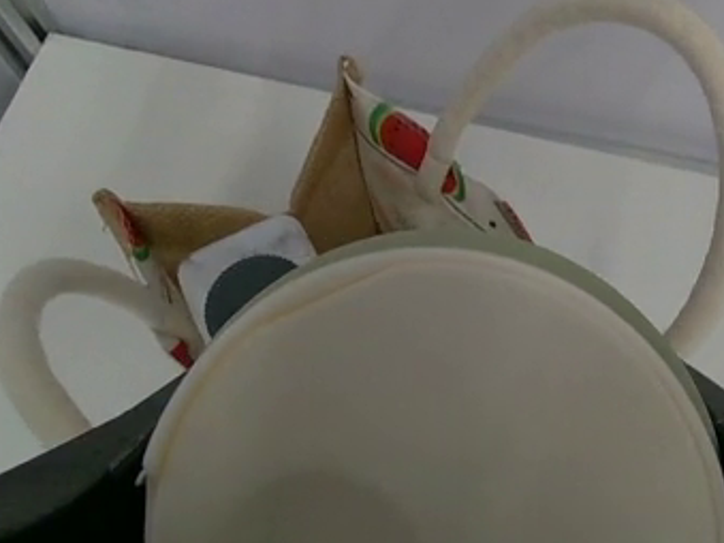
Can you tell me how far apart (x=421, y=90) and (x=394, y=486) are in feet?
1.42

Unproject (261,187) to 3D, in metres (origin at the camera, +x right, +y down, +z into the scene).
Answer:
(-0.056, -0.048, 0.486)

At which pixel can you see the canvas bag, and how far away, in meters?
(336, 161), 0.332 meters

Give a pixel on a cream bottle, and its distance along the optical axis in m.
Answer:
(436,501), 0.081 m

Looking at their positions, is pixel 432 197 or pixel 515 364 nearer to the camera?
pixel 515 364

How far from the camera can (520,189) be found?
0.47m

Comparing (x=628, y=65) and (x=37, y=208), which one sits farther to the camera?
(x=37, y=208)

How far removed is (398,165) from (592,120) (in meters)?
0.20

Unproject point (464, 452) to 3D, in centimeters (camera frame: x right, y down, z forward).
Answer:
(1.0, 1.7, 8.0)

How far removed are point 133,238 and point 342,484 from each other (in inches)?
9.65

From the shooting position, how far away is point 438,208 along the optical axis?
32.0 cm

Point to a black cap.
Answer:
[250,291]

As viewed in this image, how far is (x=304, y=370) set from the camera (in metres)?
0.08

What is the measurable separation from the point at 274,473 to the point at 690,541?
41 millimetres

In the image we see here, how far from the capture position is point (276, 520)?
83 mm

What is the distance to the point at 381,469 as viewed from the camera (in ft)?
0.27

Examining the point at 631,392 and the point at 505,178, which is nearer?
the point at 631,392

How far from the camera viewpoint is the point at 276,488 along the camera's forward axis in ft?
0.27

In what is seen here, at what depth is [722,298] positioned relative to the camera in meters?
0.22

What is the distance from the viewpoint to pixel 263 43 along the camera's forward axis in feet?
1.63
